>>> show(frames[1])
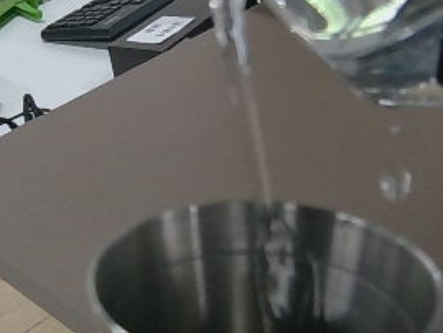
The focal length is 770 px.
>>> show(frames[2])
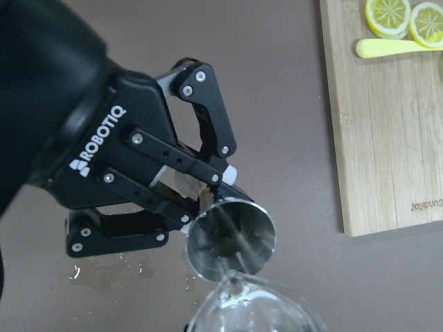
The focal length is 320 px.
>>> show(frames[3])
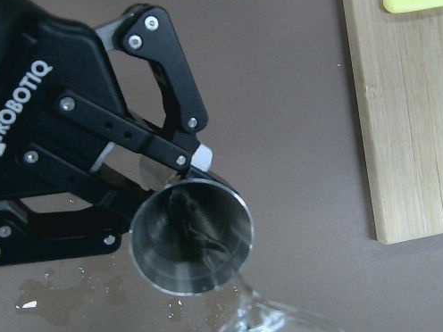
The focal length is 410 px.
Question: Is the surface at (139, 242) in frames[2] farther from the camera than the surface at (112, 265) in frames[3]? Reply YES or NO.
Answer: NO

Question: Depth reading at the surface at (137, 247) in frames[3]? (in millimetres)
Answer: ~163 millimetres

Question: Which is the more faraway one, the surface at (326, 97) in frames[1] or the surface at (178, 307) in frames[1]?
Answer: The surface at (326, 97) in frames[1]

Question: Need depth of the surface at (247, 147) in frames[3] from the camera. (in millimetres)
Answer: ~380 millimetres

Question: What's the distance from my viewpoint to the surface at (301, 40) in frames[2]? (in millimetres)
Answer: ~390 millimetres

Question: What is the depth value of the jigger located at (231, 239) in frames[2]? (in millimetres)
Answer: ~193 millimetres

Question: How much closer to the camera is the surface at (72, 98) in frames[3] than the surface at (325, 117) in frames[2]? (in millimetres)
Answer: 232 millimetres

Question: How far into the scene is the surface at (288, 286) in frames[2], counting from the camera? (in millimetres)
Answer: ~399 millimetres

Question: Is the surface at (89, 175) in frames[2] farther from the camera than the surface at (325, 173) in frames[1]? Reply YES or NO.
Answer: NO

